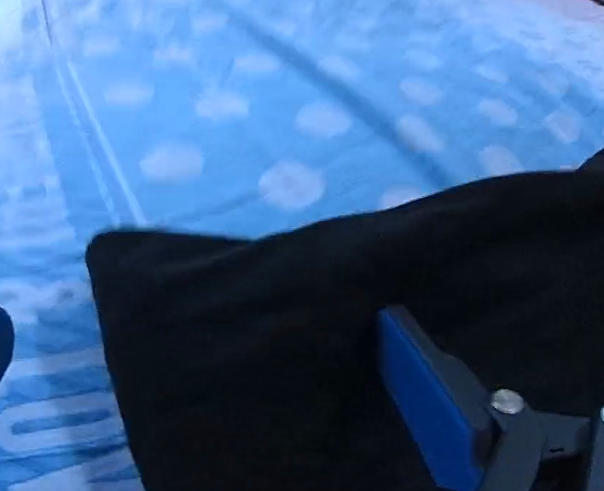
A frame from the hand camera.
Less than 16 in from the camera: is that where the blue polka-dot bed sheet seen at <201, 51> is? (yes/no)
Yes

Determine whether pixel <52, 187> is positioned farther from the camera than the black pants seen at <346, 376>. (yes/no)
Yes

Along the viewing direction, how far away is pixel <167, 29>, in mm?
Looks like 300 mm.

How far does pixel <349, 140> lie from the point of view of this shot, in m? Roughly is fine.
Its depth is about 0.24 m.

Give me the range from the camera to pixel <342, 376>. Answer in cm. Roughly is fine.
I'd estimate 12 cm.

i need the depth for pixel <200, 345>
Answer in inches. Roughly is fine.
It's about 5 in away.

